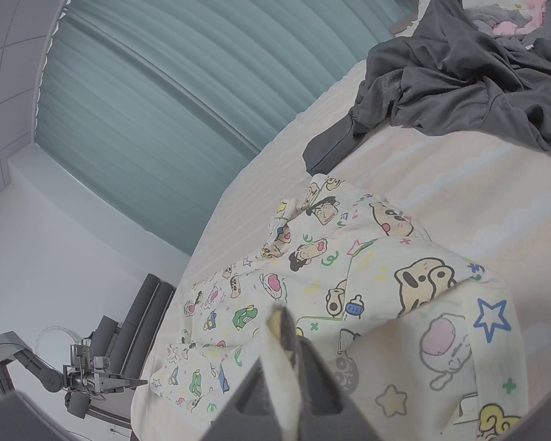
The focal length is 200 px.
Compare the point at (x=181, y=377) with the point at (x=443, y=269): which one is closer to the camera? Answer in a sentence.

The closer one is the point at (x=443, y=269).

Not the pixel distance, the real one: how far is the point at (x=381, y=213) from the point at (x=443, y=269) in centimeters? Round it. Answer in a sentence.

The distance is about 8 cm.

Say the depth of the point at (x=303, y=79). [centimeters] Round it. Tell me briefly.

117 cm from the camera.

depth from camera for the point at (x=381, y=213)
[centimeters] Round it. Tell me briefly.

Depth: 16 cm.

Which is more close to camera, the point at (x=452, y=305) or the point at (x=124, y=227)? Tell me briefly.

Closer: the point at (x=452, y=305)

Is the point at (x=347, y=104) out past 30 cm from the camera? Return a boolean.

True

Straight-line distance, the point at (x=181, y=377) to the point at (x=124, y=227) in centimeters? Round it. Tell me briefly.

Close to 238 cm.

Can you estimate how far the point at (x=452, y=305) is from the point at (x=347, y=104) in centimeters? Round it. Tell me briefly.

~59 cm

